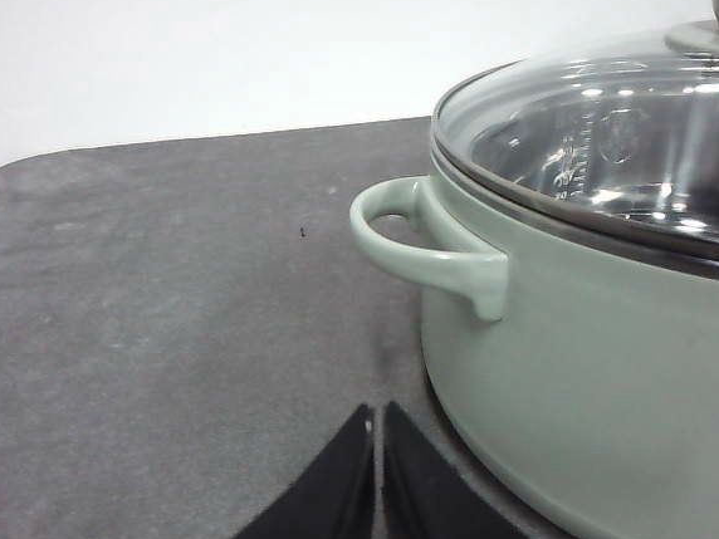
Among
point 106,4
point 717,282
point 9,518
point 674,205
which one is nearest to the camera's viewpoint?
point 717,282

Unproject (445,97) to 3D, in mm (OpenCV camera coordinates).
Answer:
(39, -79, 261)

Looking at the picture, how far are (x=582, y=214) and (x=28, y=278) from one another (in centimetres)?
43.2

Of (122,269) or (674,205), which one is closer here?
(674,205)

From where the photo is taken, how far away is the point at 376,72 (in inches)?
27.63

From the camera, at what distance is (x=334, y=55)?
68.7 cm

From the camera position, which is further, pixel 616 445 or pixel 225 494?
pixel 225 494

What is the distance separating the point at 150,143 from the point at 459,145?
583 millimetres

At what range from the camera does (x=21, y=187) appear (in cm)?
62.4

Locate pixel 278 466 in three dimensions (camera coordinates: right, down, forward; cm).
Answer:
(-3.8, 9.4, 27.1)

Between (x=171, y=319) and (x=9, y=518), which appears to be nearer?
(x=9, y=518)

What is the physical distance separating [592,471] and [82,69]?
68.8 centimetres

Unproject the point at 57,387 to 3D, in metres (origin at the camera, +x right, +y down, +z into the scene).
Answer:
(-0.173, 0.068, 0.336)

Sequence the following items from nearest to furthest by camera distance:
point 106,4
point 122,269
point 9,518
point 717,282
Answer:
point 717,282, point 9,518, point 122,269, point 106,4

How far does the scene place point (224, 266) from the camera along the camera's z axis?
1.444ft

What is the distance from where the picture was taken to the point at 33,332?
0.386 meters

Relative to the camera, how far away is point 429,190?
22.2cm

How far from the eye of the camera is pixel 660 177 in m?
0.330

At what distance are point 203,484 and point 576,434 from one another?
0.566 ft

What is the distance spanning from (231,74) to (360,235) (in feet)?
1.833

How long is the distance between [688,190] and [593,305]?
0.731 ft

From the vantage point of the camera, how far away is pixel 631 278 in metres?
0.145

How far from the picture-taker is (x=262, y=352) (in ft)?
1.139
